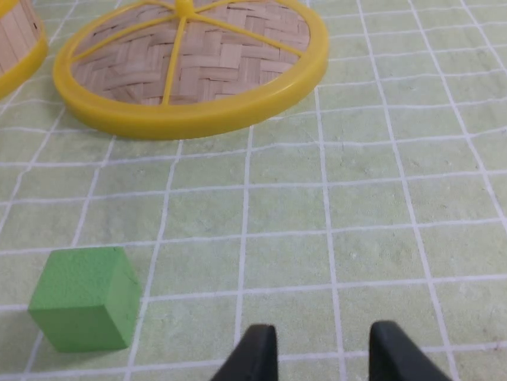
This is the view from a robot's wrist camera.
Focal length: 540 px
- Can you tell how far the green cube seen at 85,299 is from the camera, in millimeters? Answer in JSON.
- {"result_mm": 239}
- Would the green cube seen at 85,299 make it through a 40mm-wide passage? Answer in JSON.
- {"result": false}
